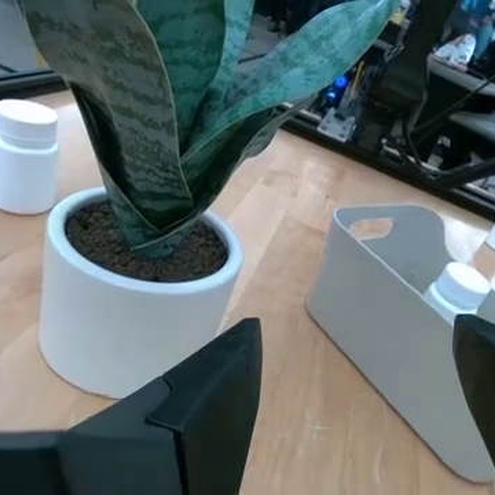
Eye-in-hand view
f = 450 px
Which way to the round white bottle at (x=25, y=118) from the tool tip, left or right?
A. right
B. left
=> B
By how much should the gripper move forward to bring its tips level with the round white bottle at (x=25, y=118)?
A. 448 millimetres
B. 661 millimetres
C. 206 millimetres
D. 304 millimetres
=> C
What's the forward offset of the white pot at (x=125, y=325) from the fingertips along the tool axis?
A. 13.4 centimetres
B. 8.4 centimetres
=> B
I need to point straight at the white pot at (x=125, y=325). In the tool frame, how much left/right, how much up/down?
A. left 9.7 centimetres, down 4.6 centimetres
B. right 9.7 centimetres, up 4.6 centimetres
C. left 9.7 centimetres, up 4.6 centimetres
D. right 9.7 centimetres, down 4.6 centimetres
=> A
